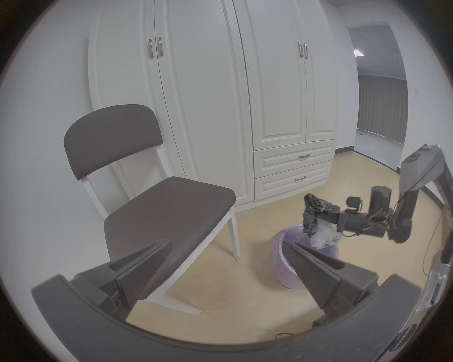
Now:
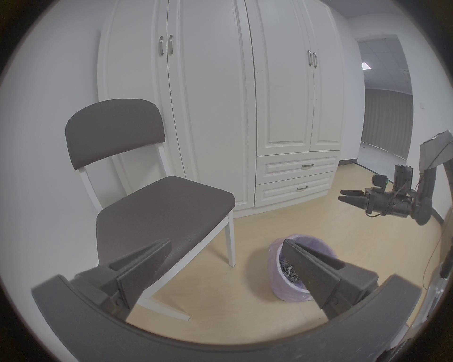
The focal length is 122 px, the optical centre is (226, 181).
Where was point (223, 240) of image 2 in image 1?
[226, 235]
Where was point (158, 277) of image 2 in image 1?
[170, 274]
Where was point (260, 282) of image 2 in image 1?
[266, 272]
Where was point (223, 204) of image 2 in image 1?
[224, 201]
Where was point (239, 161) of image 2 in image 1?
[236, 156]
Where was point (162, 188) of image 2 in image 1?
[164, 189]
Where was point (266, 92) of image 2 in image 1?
[259, 87]
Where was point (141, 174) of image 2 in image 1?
[142, 177]
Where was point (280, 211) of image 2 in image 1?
[280, 202]
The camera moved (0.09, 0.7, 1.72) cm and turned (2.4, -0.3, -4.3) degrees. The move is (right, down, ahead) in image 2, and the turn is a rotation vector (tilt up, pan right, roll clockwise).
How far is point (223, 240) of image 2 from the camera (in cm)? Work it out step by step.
Same point in image 1: (226, 235)
Lens distortion: small
With the camera's turn undone = (226, 235) rotated by (-2.4, 0.3, 4.3) degrees = (222, 241)
Parallax in x = 222 − 223 = -1 px, too small to triangulate
Depth ≈ 70.5 cm
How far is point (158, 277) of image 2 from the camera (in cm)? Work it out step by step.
Same point in image 1: (170, 274)
Lens distortion: too large to triangulate
Depth ≈ 16.9 cm
